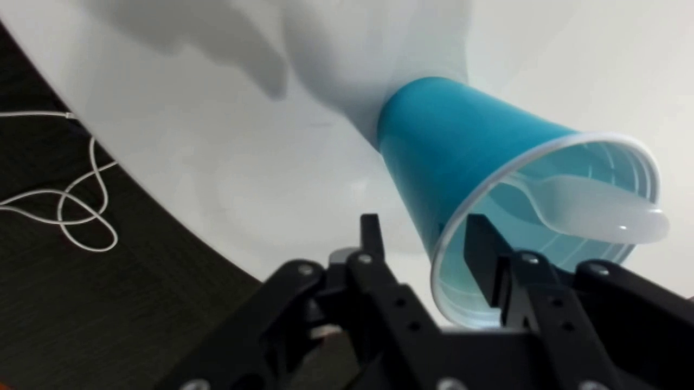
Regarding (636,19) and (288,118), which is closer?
(288,118)

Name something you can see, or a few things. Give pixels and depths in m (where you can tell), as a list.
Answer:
- white cable (89, 208)
- white plastic spoon (588, 208): 0.165 m

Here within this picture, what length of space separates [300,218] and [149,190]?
0.089 m

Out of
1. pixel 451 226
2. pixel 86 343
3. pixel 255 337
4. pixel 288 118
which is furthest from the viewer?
pixel 86 343

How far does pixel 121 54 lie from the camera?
17.9 cm

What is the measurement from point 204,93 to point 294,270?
0.123 meters

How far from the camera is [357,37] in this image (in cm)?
20.6

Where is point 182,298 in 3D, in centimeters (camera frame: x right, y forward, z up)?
(-49.4, 117.4, -30.0)

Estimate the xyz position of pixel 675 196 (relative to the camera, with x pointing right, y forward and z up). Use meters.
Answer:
(0.295, 0.362, 0.000)

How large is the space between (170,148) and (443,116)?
14.0cm

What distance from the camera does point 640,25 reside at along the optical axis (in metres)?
0.254

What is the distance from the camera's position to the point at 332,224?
268 millimetres

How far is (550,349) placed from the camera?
7.9cm

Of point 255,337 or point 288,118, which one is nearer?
point 255,337

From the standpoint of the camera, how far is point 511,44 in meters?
0.235

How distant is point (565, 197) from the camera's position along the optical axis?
0.171 metres

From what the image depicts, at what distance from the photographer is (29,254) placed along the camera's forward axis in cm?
97.7

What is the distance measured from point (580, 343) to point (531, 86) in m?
0.212
